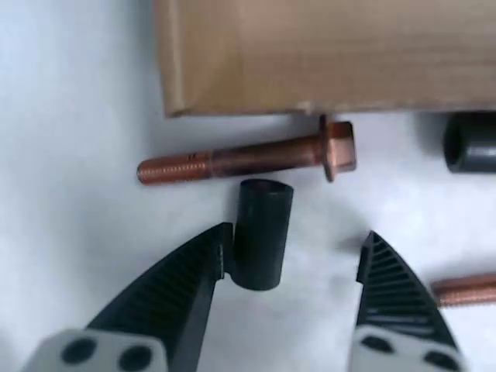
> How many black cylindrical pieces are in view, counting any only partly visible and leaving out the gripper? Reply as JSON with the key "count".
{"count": 2}
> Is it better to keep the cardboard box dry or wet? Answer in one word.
Dry
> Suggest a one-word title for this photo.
Hardware
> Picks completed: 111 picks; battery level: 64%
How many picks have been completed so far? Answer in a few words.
111 picks
> From the camera, how far is the copper bolt @ (248, 159), in meters?
Approx. 0.114 meters
> Planning a pinch grasp on the black sleeve @ (263, 233): how wide is it, in meters?
Approx. 0.019 meters
> From the image, estimate how long the black sleeve @ (263, 233) really is. I need it in meters.
Approx. 0.040 meters
